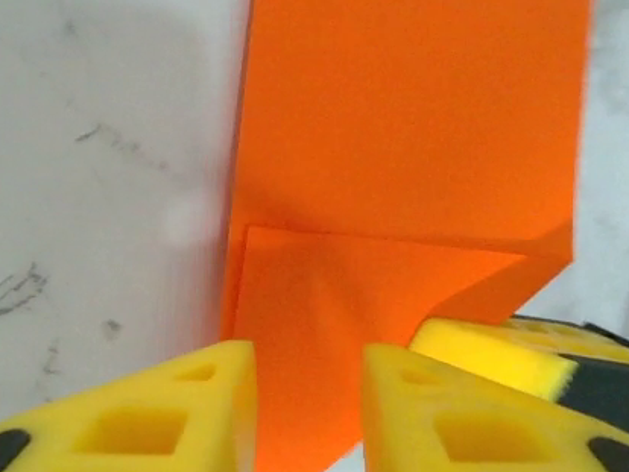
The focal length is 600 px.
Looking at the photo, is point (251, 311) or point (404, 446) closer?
point (404, 446)

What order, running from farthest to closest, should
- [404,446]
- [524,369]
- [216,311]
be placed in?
[216,311] → [524,369] → [404,446]

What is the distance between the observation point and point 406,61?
16.4 cm

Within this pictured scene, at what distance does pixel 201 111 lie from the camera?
151 mm

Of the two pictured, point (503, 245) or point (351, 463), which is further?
point (351, 463)

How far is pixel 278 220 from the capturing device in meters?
0.162

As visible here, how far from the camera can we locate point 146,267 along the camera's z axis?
0.149 metres

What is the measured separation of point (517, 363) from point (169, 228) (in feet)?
0.305

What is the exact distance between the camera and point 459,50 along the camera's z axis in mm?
167

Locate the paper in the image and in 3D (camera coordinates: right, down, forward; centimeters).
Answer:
(427, 72), at (3.2, -4.6, 16.5)

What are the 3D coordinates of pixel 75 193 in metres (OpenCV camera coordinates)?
(-0.053, -0.009, 0.129)

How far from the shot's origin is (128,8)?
12.8 cm

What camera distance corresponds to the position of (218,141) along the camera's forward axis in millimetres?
157

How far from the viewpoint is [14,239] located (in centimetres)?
12.2

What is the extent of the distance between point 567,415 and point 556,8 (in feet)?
0.467

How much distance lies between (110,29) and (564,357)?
0.132 meters

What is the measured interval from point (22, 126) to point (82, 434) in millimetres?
74

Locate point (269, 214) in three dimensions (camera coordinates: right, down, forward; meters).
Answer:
(-0.012, -0.006, 0.162)
